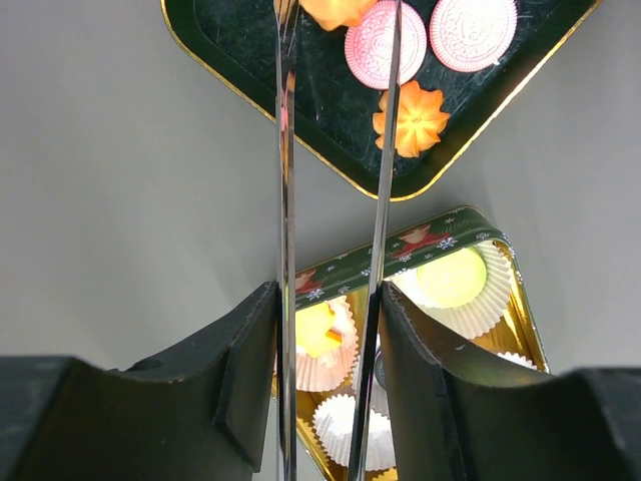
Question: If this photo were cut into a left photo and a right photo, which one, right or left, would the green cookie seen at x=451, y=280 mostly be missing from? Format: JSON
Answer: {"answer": "left"}

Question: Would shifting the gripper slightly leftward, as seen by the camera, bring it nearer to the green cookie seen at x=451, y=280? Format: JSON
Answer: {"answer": "no"}

